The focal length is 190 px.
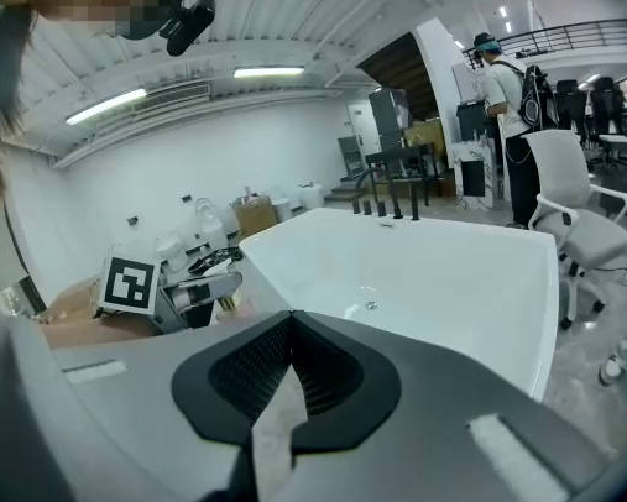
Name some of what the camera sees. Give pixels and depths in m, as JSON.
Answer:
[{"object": "bathtub", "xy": [443, 270], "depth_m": 0.762}]

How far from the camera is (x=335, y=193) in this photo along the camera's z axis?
163.15 inches

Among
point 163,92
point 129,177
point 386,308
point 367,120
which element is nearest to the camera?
point 386,308

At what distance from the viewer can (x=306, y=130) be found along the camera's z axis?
3697mm

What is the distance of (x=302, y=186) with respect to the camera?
3.978 m

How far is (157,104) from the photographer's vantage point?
5.552ft

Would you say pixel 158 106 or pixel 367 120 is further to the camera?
pixel 367 120

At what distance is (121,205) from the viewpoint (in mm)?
2315

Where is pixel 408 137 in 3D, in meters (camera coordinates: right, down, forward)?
(1.498, -1.667, 2.415)

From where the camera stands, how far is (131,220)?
96.24 inches

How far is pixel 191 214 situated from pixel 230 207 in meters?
0.770

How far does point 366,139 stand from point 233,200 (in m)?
3.792

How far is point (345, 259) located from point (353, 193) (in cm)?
276.2

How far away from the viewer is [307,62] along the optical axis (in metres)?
2.087

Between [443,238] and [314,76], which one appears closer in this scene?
[443,238]

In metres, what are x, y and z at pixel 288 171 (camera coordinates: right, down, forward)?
(-0.516, -1.703, 3.752)

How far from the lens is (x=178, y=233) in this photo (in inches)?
116.54

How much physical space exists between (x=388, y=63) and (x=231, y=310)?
14.407 feet
